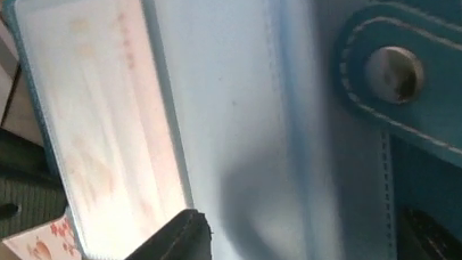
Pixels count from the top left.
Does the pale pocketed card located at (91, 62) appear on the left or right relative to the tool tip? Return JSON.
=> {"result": "left"}
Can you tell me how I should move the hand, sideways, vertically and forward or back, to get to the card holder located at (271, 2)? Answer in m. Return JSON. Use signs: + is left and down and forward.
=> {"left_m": 0.006, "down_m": -0.050, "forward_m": 0.005}
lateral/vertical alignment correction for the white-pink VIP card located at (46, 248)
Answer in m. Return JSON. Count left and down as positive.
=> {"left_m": 0.121, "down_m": 0.090}
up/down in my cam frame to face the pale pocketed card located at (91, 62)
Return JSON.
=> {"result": "up"}
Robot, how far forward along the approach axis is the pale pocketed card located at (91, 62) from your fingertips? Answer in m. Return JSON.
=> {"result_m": 0.047}
